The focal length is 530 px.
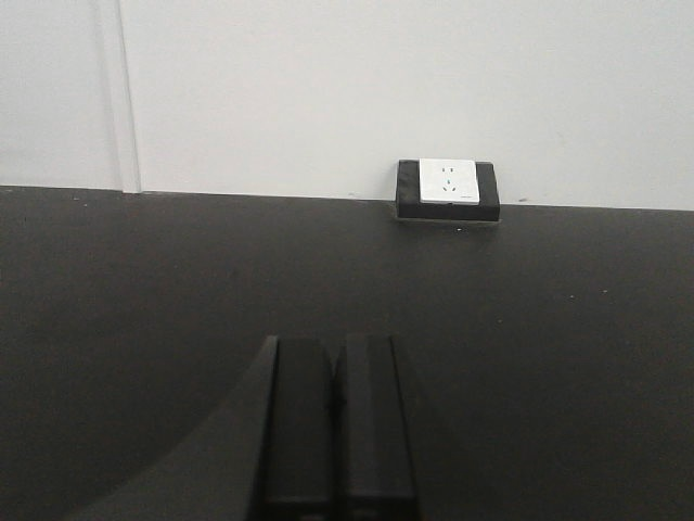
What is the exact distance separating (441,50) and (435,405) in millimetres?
552

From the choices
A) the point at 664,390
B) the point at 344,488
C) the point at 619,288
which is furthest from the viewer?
the point at 619,288

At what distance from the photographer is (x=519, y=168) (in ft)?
2.724

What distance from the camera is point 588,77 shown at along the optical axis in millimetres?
776

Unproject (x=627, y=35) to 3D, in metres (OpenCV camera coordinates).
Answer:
(0.409, -0.284, 0.752)

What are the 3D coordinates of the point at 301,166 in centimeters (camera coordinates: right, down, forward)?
(-5.2, -11.3, 84.6)

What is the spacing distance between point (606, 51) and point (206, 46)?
573mm

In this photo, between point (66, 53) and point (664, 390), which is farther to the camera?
point (66, 53)

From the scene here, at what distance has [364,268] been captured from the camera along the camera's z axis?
611mm

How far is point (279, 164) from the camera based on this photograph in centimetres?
84.7

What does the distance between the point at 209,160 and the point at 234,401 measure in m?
0.792

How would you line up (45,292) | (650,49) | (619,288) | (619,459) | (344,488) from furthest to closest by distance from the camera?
(650,49), (619,288), (45,292), (619,459), (344,488)

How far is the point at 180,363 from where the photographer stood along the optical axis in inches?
16.97

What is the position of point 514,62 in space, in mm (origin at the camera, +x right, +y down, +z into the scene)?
(258, -253, 773)

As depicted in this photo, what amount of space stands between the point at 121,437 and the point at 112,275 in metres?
0.263

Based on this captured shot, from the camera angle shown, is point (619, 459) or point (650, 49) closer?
point (619, 459)

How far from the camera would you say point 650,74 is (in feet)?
2.522

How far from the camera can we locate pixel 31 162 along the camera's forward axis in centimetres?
86.2

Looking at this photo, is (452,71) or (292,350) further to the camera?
(452,71)

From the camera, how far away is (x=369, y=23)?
0.763 meters

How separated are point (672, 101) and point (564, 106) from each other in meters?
0.153

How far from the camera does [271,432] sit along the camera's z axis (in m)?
0.086

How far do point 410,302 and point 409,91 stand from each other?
38.3cm
